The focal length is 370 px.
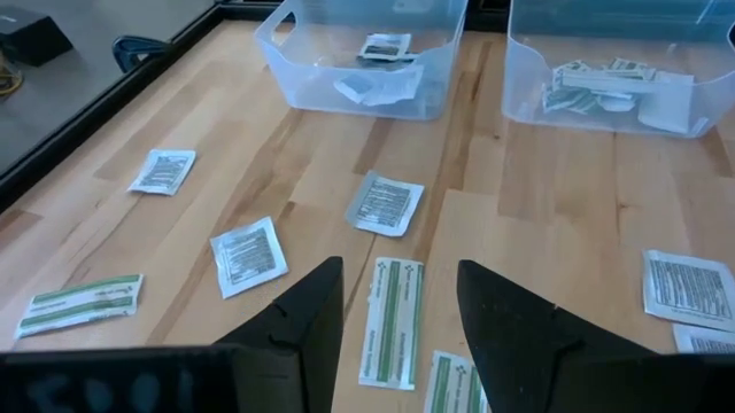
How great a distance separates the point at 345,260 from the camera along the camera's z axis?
28.3 centimetres

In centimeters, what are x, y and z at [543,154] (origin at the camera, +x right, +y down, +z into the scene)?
(15.5, -5.0, 33.1)

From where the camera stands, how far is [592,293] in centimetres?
24.6

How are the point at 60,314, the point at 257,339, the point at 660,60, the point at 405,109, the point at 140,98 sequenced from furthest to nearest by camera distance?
the point at 140,98 → the point at 660,60 → the point at 405,109 → the point at 60,314 → the point at 257,339

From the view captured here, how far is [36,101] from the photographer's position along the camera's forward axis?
2.175m

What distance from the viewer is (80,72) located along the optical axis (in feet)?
7.691

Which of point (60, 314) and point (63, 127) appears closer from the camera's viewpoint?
point (60, 314)

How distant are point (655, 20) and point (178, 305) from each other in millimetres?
555

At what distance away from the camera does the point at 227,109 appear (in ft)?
1.395

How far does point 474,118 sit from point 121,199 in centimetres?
35.1

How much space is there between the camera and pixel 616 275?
25.2 centimetres

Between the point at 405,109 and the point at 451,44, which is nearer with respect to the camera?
the point at 451,44

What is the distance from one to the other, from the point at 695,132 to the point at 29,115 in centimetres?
288.3

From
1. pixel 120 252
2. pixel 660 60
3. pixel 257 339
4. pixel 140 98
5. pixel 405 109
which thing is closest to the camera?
pixel 257 339

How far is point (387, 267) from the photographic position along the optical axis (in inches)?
10.75

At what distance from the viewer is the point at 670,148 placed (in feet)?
1.053

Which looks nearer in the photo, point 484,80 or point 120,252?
point 120,252

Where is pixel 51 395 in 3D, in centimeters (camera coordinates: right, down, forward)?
(-3.1, 1.8, 3.6)

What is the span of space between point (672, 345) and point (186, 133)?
45.5cm

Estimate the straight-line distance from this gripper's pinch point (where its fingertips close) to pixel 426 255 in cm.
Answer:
17.2

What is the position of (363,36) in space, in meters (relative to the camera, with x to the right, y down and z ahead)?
(-0.009, -0.223, 0.475)

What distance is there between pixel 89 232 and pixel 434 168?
12.32 inches

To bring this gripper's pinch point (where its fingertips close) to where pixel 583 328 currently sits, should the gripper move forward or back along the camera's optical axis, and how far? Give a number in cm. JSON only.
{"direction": "back", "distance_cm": 4.3}

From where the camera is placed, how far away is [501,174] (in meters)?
0.321

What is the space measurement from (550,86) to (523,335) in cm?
31.2

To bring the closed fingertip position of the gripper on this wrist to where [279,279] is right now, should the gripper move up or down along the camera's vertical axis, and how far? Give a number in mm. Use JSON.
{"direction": "down", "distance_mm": 33}

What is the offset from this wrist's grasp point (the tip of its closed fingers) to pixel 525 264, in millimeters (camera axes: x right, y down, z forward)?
(100, 20, 155)
